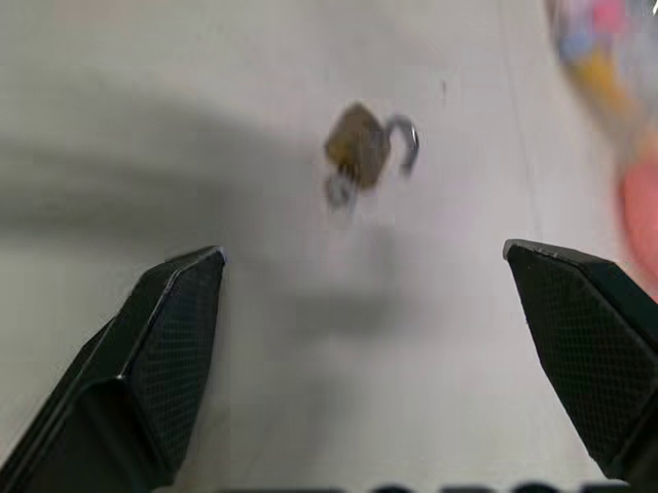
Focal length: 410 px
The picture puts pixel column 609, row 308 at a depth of 65 millimeters.
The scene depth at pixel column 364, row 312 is 138 millimeters.
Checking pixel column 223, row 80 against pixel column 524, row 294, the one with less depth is pixel column 524, row 294.
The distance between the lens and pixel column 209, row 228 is 107 millimeters.
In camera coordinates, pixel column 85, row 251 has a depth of 88 millimeters.
